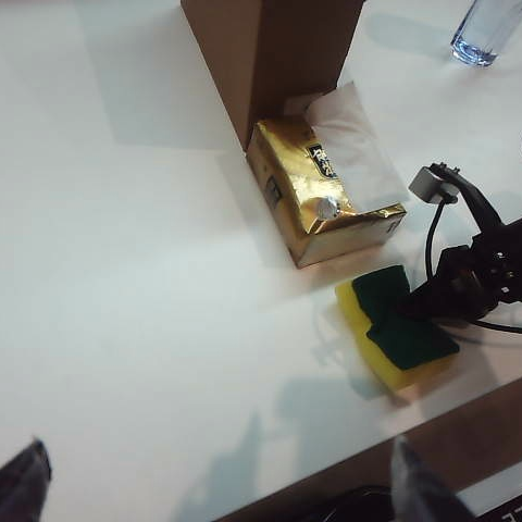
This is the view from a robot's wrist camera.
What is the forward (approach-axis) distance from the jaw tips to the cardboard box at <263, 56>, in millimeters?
382 mm.
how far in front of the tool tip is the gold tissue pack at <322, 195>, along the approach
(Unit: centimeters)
34.3 cm.
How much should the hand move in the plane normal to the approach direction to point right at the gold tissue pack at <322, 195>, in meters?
0.054 m to the right, 0.079 m down.
